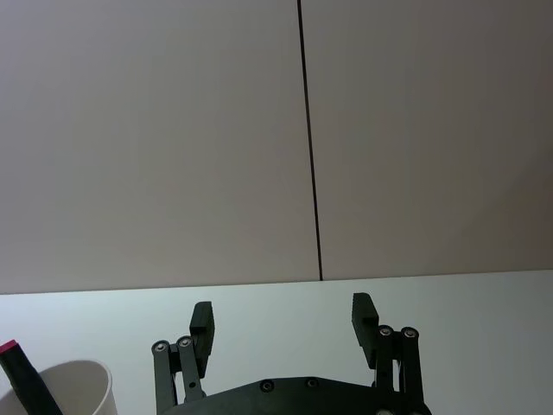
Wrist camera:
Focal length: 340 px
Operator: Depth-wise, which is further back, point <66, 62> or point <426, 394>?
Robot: Point <66, 62>.
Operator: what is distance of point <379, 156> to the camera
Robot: Approximately 45.1 cm.
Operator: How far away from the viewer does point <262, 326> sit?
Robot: Approximately 46.8 cm.
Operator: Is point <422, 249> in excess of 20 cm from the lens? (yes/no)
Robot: Yes.
